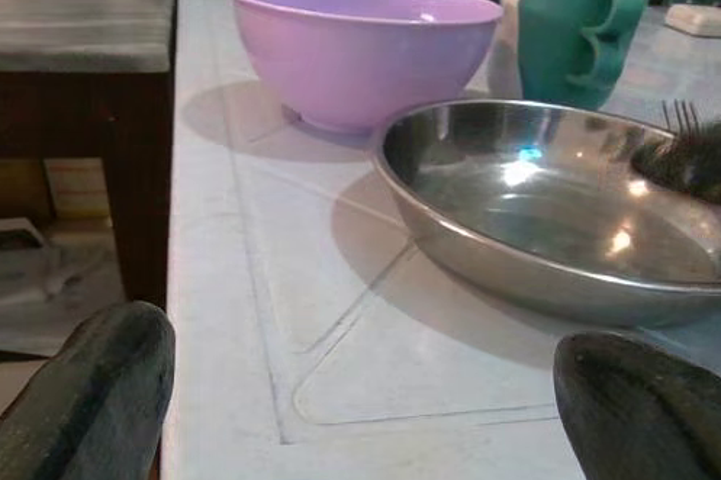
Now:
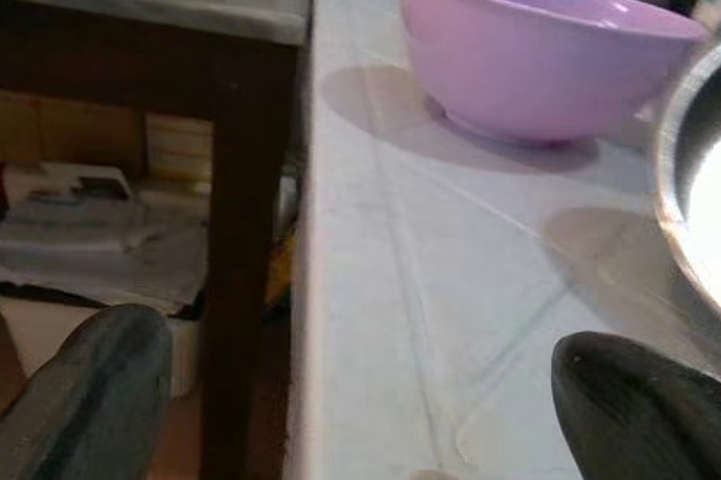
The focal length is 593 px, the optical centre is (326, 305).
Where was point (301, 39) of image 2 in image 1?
[167, 66]
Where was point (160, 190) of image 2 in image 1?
[72, 232]
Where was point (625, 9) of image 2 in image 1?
[440, 2]
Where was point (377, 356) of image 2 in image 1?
[228, 343]
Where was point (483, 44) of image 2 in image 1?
[310, 52]
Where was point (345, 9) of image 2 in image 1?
[207, 31]
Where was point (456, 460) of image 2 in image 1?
[294, 417]
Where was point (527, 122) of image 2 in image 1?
[366, 115]
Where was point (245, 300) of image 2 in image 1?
hidden
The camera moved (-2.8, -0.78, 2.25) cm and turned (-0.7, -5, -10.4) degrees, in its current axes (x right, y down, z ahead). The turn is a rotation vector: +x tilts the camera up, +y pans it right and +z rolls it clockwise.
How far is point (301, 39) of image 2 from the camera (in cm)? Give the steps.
Same point in image 1: (167, 66)
Lens distortion: small
Corrected for the turn = (167, 66) rotated by (0.7, 5, 10.4) degrees = (266, 42)
Disparity in x = 266 - 301 = -35 px
Pixels from centre = 266 - 326 = -60 px
Depth = (focal length * move right - pixels from centre * move ahead) / disparity = (593 * (-2.8) - (-60) * 2.25) / (-35) = (-1660.4 - (-135)) / (-35) = -1525.4 / (-35) = 43.6 cm
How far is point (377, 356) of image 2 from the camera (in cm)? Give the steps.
Same point in image 1: (228, 343)
Lens distortion: small
Corrected for the turn = (228, 343) rotated by (0.7, 5, 10.4) degrees = (276, 322)
Disparity in x = 276 - 377 = -101 px
Pixels from centre = 276 - 326 = -50 px
Depth = (focal length * move right - pixels from centre * move ahead) / disparity = (593 * (-2.8) - (-50) * 2.25) / (-101) = (-1660.4 - (-112.5)) / (-101) = -1547.9 / (-101) = 15.3 cm
